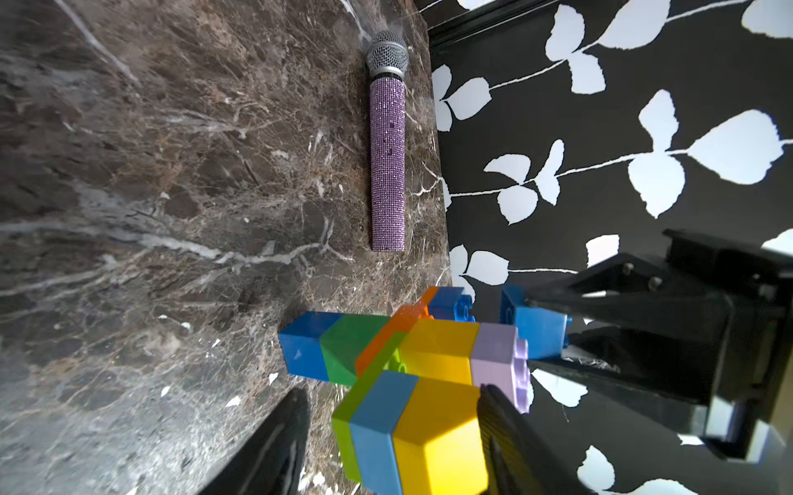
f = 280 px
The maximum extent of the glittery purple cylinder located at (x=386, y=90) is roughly 181 mm.
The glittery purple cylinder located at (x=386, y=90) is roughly 36 mm across.
